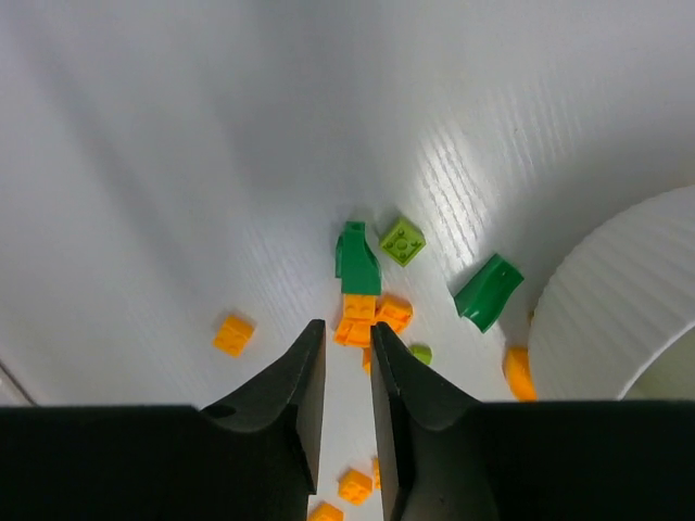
Operator: If the light-green lego at <404, 241> and the orange square lego at <232, 337> were swept leftward together in the camera's view, which of the orange square lego at <232, 337> or the light-green lego at <404, 241> would be at the back, liable to be bumped from behind?
Robot: The light-green lego.
Operator: If this photo were rotated a quarter turn clockwise, would the orange square lego at <232, 337> end up above or below the light-green lego at <404, 241>?
Robot: Above.
